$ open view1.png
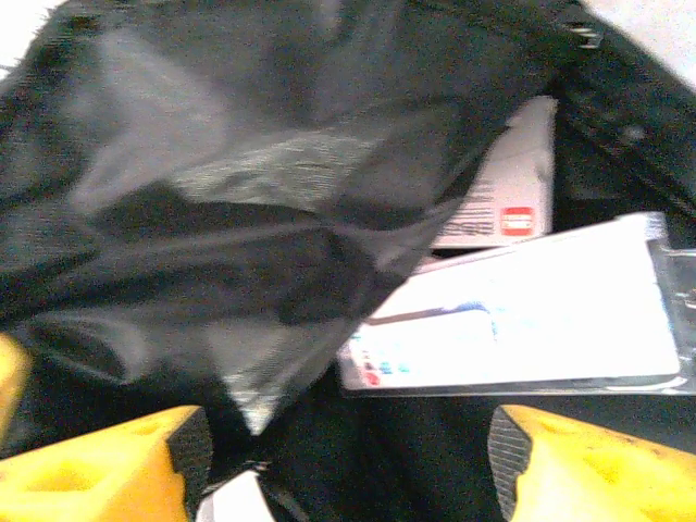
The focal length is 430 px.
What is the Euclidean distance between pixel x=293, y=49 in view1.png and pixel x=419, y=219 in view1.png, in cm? Approximately 7.2 cm.
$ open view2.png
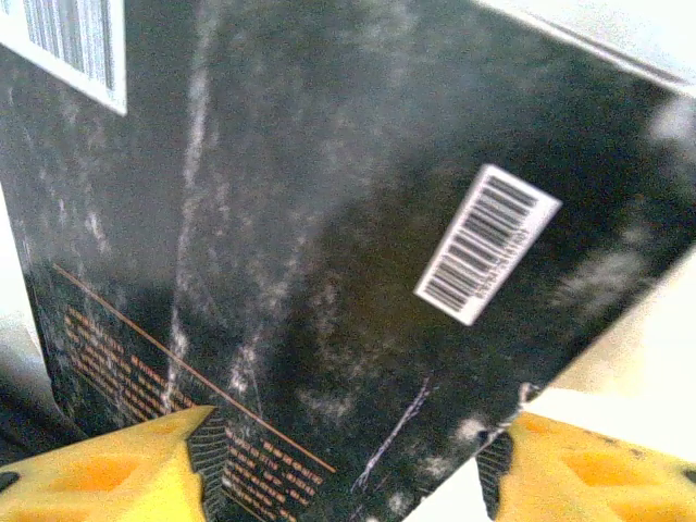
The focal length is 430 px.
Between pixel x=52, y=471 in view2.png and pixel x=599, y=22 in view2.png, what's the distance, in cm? My estimate is 10.3 cm.
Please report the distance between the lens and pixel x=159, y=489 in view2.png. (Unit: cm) It's about 6.5 cm away.
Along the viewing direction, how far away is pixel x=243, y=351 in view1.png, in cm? I'd say 16.6 cm.
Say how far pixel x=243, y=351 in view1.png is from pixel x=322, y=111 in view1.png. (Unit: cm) Estimated: 9.4 cm.
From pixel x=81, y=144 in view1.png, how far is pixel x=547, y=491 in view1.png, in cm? Around 14.5 cm, point to point.
